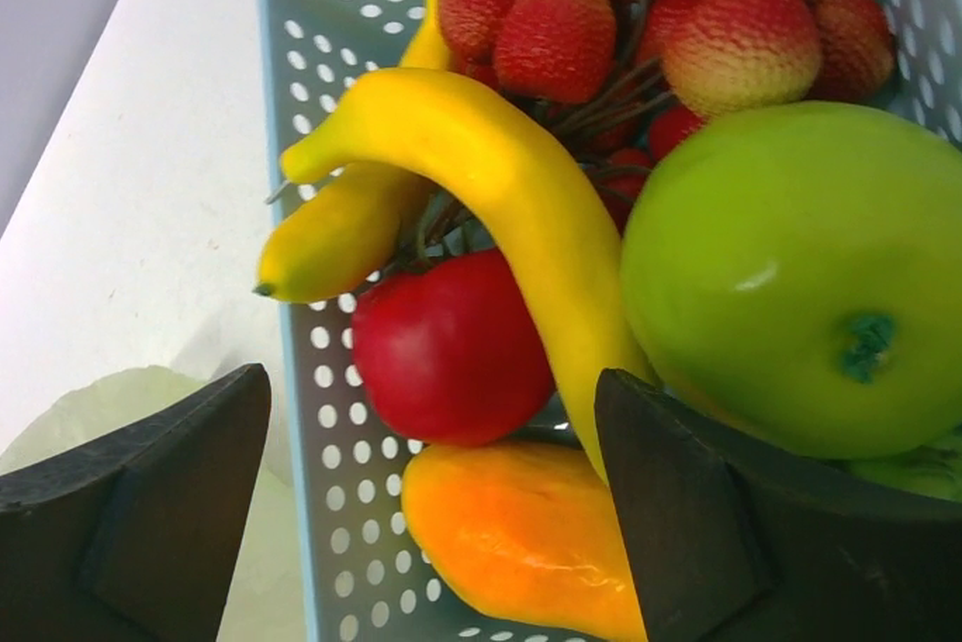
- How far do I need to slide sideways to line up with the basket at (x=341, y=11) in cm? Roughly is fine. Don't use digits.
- Left four centimetres.
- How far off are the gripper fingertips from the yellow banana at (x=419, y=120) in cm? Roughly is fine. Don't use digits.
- Eight centimetres.
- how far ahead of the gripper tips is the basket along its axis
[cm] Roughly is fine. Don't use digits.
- Nineteen centimetres.
